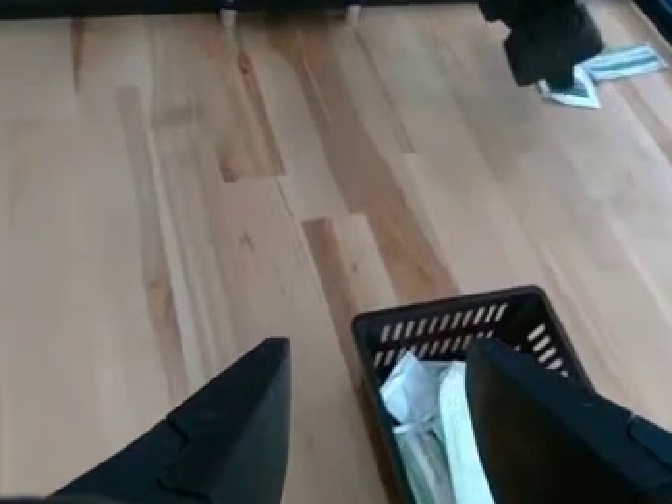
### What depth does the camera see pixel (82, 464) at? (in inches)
approx. 11.9 in

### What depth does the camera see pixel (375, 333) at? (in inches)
approx. 12.7 in

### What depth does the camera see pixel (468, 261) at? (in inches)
approx. 16.3 in

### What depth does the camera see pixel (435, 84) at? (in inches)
approx. 20.0 in

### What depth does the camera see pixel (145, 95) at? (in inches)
approx. 17.6 in

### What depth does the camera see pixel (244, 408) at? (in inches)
approx. 3.0 in

